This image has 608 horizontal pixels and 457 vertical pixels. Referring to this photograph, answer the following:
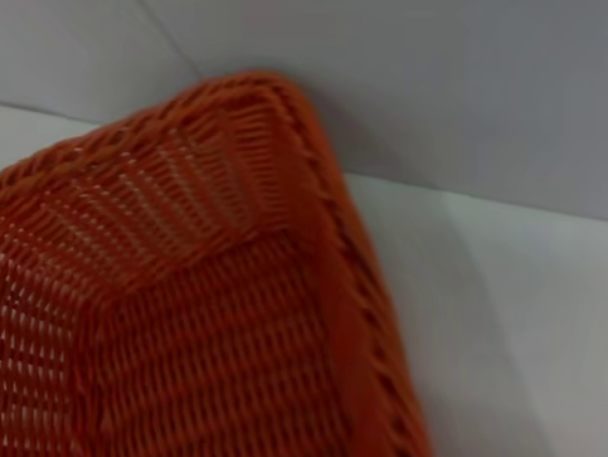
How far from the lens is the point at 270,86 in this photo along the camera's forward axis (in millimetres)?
345

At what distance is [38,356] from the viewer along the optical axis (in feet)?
1.380

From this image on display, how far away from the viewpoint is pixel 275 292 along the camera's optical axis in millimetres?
420

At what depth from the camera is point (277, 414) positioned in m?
0.384

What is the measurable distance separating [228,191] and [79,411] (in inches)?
5.65

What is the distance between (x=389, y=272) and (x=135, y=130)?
14.9 cm

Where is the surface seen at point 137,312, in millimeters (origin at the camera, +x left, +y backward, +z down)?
(97, -448, 49)

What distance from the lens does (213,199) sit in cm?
41.9

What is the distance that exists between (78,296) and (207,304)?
0.251 ft

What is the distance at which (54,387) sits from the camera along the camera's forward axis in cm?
42.1

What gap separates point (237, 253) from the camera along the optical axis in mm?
441

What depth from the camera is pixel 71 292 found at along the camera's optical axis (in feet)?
1.453

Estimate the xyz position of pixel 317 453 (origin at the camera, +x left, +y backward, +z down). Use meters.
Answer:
(-0.007, -0.367, 0.107)

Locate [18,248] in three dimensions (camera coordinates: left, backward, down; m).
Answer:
(0.151, -0.410, 0.010)

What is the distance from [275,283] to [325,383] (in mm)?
67

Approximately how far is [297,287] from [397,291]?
0.182 ft

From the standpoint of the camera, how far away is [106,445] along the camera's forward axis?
1.347 ft
